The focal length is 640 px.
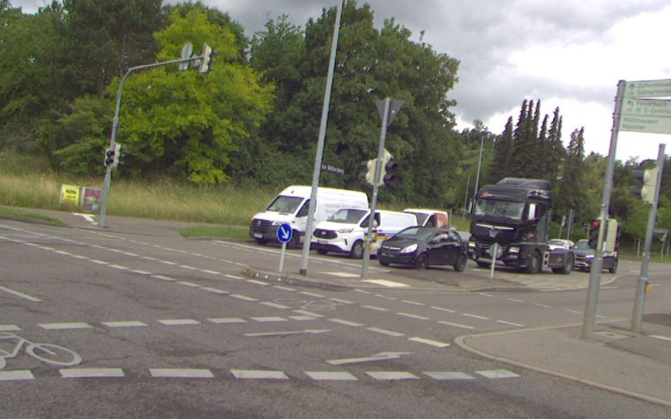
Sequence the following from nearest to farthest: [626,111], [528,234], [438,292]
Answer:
[626,111] < [438,292] < [528,234]

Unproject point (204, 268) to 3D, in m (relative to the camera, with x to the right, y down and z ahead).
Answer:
(-2.95, 1.27, 14.46)

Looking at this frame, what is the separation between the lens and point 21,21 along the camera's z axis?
166 ft

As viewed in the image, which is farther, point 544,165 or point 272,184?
point 544,165

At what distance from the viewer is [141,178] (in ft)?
137

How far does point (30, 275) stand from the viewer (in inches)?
403

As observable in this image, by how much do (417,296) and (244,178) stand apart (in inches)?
1283

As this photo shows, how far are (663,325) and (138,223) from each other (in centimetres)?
2089

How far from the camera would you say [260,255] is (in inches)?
820

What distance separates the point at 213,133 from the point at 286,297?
104 ft

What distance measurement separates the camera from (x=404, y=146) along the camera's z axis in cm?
5118

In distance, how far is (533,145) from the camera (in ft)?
261

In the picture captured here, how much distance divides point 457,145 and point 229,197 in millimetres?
30947

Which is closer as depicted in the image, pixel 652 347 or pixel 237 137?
pixel 652 347

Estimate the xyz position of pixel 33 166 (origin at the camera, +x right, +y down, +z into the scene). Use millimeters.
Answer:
(-21237, -2895, 45130)

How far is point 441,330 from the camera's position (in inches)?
371

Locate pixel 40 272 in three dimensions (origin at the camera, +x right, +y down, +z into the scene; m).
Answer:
(-4.91, 1.01, 10.68)

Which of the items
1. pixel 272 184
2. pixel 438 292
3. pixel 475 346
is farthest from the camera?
pixel 272 184

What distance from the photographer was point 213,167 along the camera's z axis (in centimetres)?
4297

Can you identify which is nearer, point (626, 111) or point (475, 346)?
point (475, 346)

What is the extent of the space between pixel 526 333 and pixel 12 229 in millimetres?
15335

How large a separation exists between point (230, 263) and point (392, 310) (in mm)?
6219

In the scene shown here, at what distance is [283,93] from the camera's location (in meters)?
53.9
